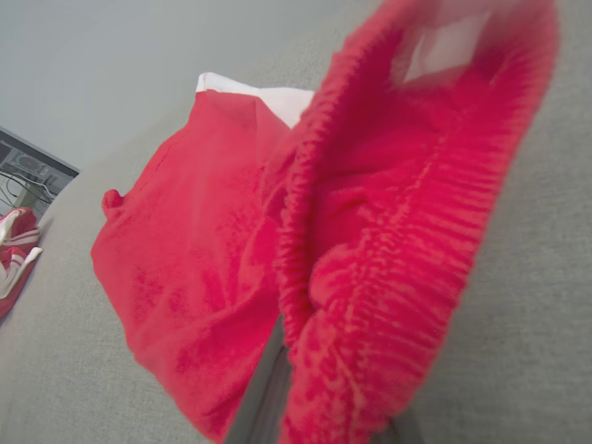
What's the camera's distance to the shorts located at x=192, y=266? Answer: Estimated at 16 centimeters.
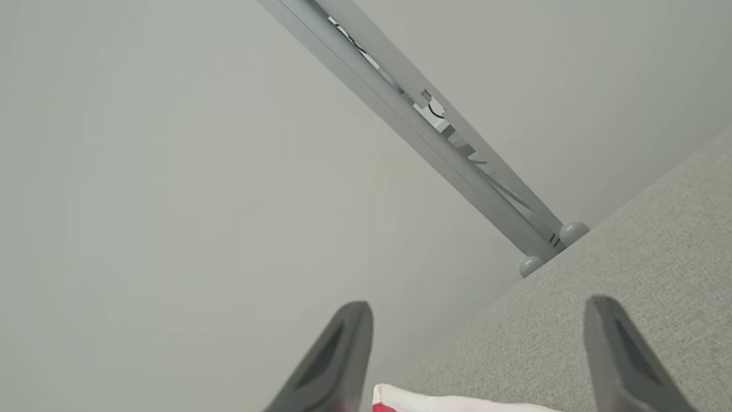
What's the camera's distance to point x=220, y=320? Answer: Estimated at 85 centimeters.
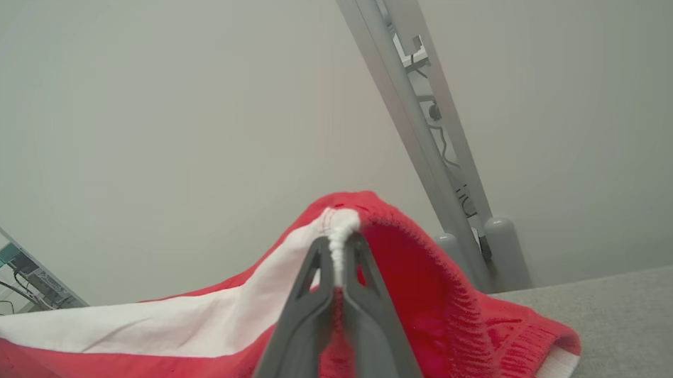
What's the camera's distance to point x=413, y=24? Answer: Estimated at 36 centimeters.
